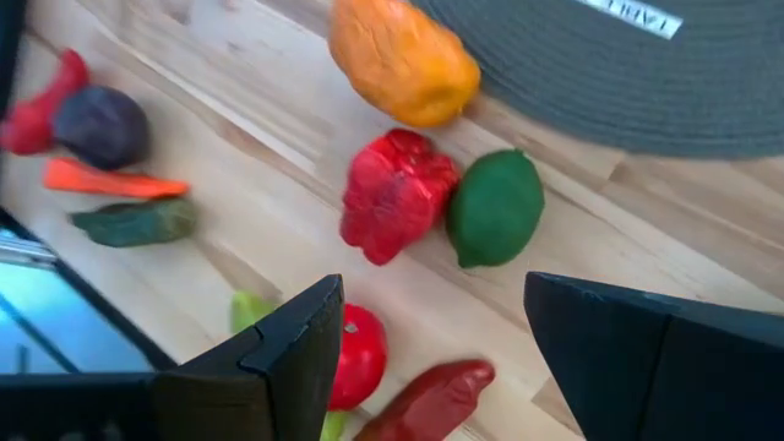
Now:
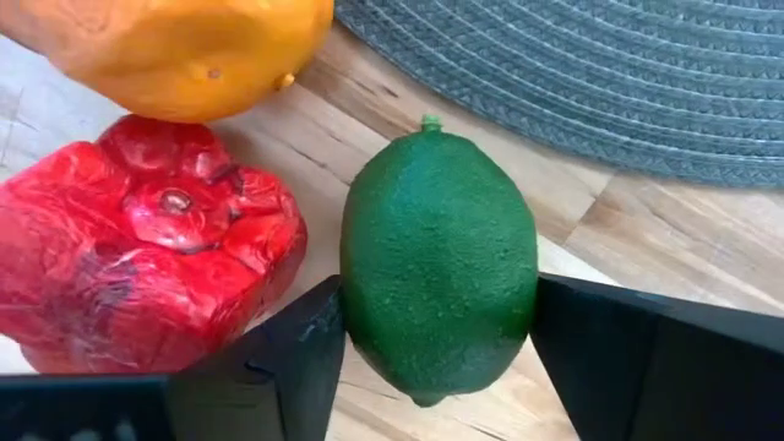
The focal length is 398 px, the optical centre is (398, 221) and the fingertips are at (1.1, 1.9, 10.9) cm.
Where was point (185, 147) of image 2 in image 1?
[414, 142]
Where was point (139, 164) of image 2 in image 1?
[399, 147]
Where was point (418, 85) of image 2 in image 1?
[517, 111]
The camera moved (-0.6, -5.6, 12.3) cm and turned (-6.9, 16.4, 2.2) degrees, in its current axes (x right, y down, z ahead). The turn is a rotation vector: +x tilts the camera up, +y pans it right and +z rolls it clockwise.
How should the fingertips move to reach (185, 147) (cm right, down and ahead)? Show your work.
Same point in image 1: (414, 142)
Lens distortion: small
With the camera's turn undone = (414, 142) rotated by (6.9, -16.4, -2.2) degrees = (292, 89)
Disparity in x = 292 − 185 = 107 px
Pixels from centre = 292 − 398 = -106 px
Depth = (focal length × move right − pixels from centre × move ahead) ÷ disparity = (398 × (-0.6) − (-106) × 12.3) ÷ 107 = (-238.8 − (-1303.8)) ÷ 107 = 1065 ÷ 107 = 10.0 cm
Right of the camera = (x − centre x) × depth ÷ focal length = (185 − 398) × 10.0 ÷ 398 = -5.4 cm
Down from the camera = (y − centre y) × depth ÷ focal length = (147 − 221) × 10.0 ÷ 398 = -1.9 cm
From the fingertips = (right, down, depth) − fingertips = (-5.4, -1.9, 10.0) − (1.1, 1.9, 10.9) = (-6.5, -3.8, -0.9) cm
Is that point where the fingertips would close? no
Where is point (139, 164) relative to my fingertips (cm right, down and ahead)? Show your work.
Same point in image 1: (399, 147)
Lens distortion: small
With the camera's turn undone = (399, 147) rotated by (6.9, -16.4, -2.2) degrees = (276, 94)
Disparity in x = 276 − 139 = 137 px
Pixels from centre = 276 − 398 = -122 px
Depth = (focal length × move right − pixels from centre × move ahead) ÷ disparity = (398 × (-0.6) − (-122) × 12.3) ÷ 137 = (-238.8 − (-1500.6)) ÷ 137 = 1261.8 ÷ 137 = 9.2 cm
Right of the camera = (x − centre x) × depth ÷ focal length = (139 − 398) × 9.2 ÷ 398 = -6.0 cm
Down from the camera = (y − centre y) × depth ÷ focal length = (164 − 221) × 9.2 ÷ 398 = -1.3 cm
From the fingertips = (right, down, depth) − fingertips = (-6.0, -1.3, 9.2) − (1.1, 1.9, 10.9) = (-7.1, -3.2, -1.7) cm
Is that point where the fingertips would close? no
